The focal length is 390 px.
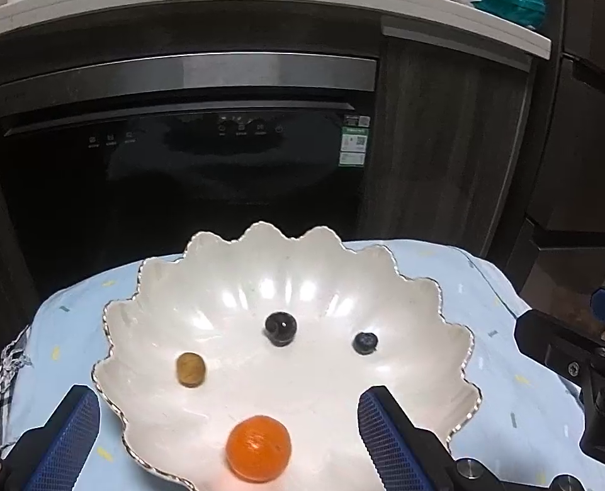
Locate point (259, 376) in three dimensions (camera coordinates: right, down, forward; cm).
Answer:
(-3.4, 10.7, 30.2)

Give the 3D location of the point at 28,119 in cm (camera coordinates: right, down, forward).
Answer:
(-37.5, -19.4, 42.5)

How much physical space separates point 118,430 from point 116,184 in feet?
1.289

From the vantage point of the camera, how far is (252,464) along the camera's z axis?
0.213 m

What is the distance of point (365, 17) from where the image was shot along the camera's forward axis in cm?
47.5

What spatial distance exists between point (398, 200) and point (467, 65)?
0.887 ft

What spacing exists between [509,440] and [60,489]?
13.07 inches

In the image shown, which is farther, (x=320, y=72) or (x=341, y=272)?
(x=320, y=72)

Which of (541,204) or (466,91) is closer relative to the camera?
(466,91)

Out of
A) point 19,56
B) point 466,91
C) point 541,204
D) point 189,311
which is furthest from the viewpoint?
point 541,204

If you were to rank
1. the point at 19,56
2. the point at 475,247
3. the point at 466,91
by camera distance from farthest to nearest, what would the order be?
the point at 475,247 → the point at 466,91 → the point at 19,56

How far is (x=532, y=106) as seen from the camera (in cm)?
60.3

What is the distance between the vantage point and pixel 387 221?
68.3 centimetres

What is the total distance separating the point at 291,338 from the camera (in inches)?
13.39

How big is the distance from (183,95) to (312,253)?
11.37 inches

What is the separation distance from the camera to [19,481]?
0.168 feet

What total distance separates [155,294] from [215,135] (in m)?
0.298

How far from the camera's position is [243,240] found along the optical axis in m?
0.371

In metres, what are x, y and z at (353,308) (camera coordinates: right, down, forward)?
(0.050, 0.059, 0.368)

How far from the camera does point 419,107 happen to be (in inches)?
22.56

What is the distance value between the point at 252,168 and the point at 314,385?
1.187ft

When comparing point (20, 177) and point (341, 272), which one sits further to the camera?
point (20, 177)

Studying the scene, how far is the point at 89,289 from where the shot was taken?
367 mm
